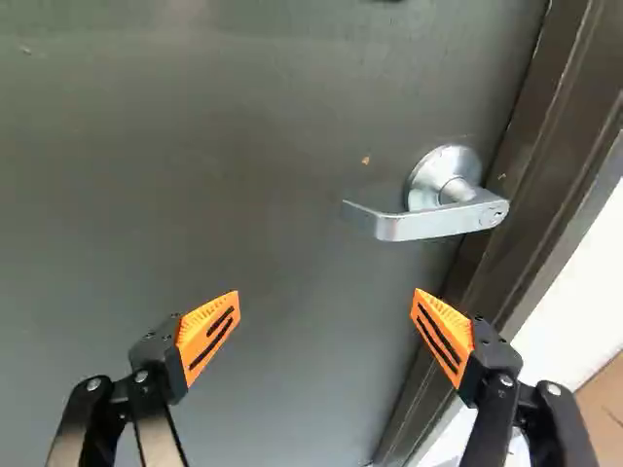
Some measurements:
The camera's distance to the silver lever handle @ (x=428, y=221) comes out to 19cm.
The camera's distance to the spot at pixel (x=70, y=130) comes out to 15cm.
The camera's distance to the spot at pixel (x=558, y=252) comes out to 23cm.
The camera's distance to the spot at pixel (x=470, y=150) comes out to 24cm.
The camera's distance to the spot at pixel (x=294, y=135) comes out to 19cm.
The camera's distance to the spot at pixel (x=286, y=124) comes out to 19cm.
